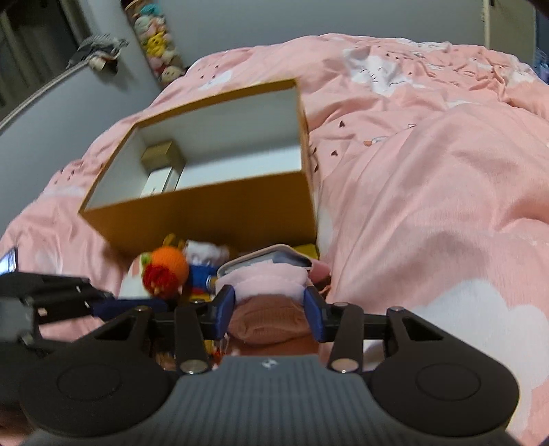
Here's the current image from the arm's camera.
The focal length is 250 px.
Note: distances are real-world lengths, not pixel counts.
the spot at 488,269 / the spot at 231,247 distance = 270 mm
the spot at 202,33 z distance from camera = 1609 mm
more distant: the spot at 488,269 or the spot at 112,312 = the spot at 112,312
